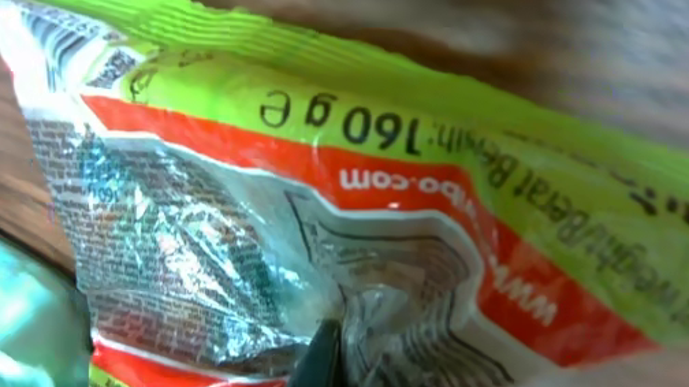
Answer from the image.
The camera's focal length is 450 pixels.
- Of the surface at (421, 136) and the surface at (185, 267), which has the smaller depth?
[a] the surface at (185, 267) [b] the surface at (421, 136)
- b
- Between the surface at (365, 159) and the surface at (185, 267), how far is it?
[a] 6.3 cm [b] 50.3 cm [c] 25.2 cm [d] 12.6 cm
- a
- What's the distance between the surface at (473, 32) and the surface at (186, 260)?
[a] 13.7 cm [b] 9.2 cm
- b
- Tell me the distance from the viewpoint to the surface at (473, 32).
[a] 42.4 cm [b] 8.4 cm [c] 24.7 cm [d] 14.4 cm
- b
- How far does the surface at (365, 159) lie from the point of view of this shot?
[a] 35.2 cm [b] 18.0 cm [c] 9.2 cm [d] 68.8 cm
- c
